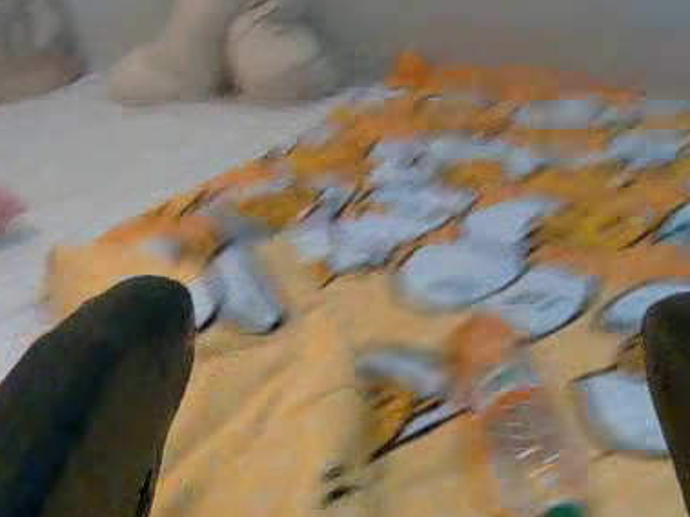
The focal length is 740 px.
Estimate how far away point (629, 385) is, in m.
0.51
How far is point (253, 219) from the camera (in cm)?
81.7
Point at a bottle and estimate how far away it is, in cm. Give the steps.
Location: (530, 459)
Endpoints: (482, 463), (562, 422)
Span in pixels = sqrt((562 - 482)**2 + (463 - 422)**2) = 90 px
Real span ~ 5.5 cm
Depth = focal length * real span / span in pixels = 740 * 5.5 / 90 = 45.2 cm
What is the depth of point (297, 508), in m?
0.38
